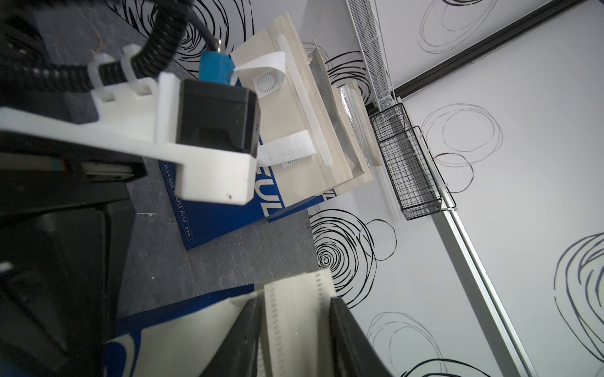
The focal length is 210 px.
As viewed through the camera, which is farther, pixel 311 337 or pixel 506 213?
pixel 506 213

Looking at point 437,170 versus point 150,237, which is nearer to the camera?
point 150,237

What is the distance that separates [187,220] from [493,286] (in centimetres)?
70.8

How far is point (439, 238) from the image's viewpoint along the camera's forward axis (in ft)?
1.993

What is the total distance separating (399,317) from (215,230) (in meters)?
0.595

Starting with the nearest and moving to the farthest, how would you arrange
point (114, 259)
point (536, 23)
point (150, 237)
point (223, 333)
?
point (223, 333)
point (114, 259)
point (150, 237)
point (536, 23)

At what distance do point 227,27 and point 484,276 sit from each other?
0.817 metres

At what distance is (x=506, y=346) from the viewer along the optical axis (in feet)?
1.510

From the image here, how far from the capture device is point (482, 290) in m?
0.503

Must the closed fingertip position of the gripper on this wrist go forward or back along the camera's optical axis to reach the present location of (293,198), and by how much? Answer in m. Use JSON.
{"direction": "forward", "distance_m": 0.148}

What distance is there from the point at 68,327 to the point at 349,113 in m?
0.504

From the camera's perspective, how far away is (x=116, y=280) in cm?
10.7

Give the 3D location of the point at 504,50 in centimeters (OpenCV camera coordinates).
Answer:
(62.8, -38.6, 63.5)

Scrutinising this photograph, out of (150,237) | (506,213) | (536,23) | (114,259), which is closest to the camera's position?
(114,259)

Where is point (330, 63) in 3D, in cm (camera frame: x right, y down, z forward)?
(10.0, -33.6, 61.3)

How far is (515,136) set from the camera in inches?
22.59

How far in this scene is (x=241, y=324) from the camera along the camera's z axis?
7.6 centimetres

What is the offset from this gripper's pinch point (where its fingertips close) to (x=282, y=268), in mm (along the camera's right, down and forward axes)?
(-34, 139, 435)

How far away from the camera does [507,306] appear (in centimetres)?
50.0

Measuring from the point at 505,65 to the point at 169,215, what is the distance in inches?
37.38

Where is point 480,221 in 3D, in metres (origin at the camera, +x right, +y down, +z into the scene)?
(0.497, 0.084, 0.567)

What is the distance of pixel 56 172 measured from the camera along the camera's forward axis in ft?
0.276

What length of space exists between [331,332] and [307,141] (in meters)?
0.171

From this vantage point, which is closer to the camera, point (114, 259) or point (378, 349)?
point (114, 259)

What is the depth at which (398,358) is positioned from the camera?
0.584m

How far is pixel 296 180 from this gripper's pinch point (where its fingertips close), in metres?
0.158

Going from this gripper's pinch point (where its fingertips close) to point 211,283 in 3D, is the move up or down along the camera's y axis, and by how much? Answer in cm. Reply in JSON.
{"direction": "down", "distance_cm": 9.6}
